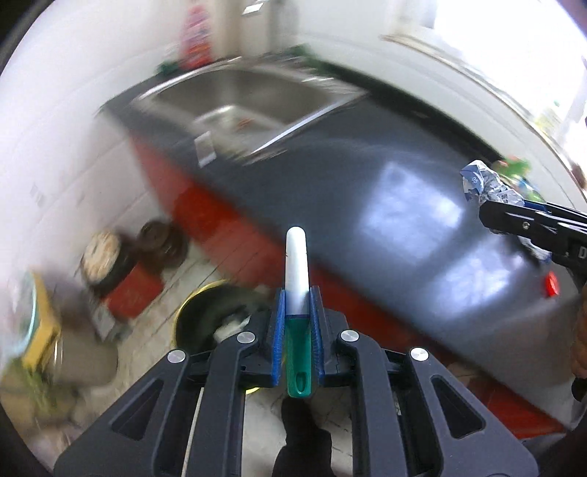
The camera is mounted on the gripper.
Operator: Point (265, 417) — depth? Measure in inches.
Robot: 26.8
Operator: If I'm looking through this camera, how far away is the dark grey countertop @ (367, 176)? Measure in inches.
Robot: 11.6
Operator: what depth is point (433, 163) at
Measure in inches.
Robot: 13.4
Operator: Distance of point (386, 260) from the lens? Measure in inches.
Robot: 9.0
Operator: What distance is point (275, 217) from the camera at? Measure in inches.
Robot: 9.6
Operator: Say whether point (222, 412) is located less than 0.71 inches from the camera that shot this.
Robot: no
Operator: Tell me the distance between point (237, 101) and the dark grey countertop @ (367, 176). Measure in inches.
Robot: 22.7
